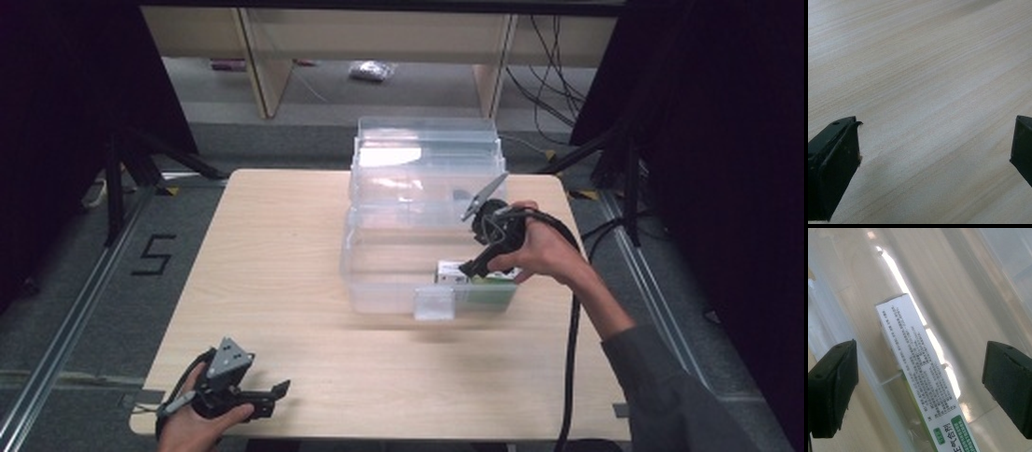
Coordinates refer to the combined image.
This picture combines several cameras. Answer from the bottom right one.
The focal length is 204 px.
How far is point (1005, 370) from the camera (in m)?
0.086
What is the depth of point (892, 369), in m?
0.244
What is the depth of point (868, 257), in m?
0.262
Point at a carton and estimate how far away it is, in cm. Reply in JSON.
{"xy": [924, 377], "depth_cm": 14.6}
